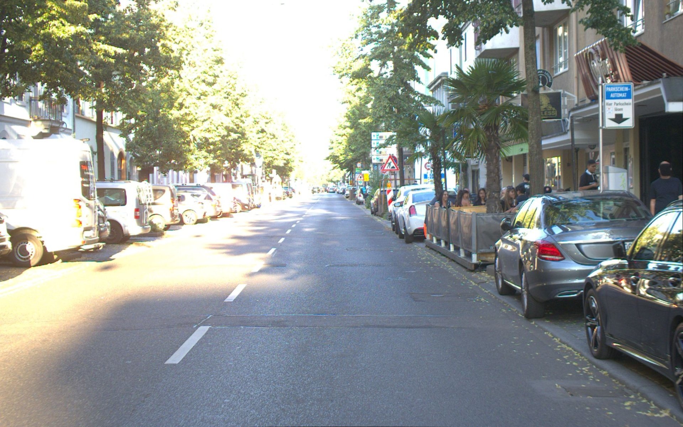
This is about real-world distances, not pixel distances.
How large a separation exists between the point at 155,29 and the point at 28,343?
27.3 m

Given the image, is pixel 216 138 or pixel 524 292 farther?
pixel 216 138

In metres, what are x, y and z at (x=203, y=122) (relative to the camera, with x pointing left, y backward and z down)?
(7.53, -67.53, -4.75)

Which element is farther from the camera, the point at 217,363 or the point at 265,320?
the point at 265,320

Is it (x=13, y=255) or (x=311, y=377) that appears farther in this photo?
(x=13, y=255)

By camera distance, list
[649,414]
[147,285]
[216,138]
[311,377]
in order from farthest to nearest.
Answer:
1. [216,138]
2. [147,285]
3. [311,377]
4. [649,414]

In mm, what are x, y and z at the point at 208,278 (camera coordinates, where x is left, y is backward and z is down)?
(2327, -21659, 1216)

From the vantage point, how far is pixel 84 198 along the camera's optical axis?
2484cm

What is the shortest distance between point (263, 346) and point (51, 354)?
205 cm

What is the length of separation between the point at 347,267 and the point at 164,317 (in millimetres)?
9444

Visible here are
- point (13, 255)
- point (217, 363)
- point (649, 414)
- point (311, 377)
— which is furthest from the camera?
point (13, 255)

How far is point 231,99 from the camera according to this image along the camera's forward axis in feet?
221

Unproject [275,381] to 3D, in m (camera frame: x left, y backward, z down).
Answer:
(0.51, -9.86, 1.38)

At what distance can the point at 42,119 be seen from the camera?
5072cm

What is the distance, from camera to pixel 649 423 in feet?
27.5

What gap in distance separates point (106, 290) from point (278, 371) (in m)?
9.98

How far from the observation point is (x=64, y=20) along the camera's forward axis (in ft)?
85.8

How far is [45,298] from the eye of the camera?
18470 millimetres

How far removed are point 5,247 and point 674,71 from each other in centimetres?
1366

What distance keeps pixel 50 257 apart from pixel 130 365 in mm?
14532

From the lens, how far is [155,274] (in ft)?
75.3

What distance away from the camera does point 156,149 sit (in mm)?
66699

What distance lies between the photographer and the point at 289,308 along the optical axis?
15940 mm
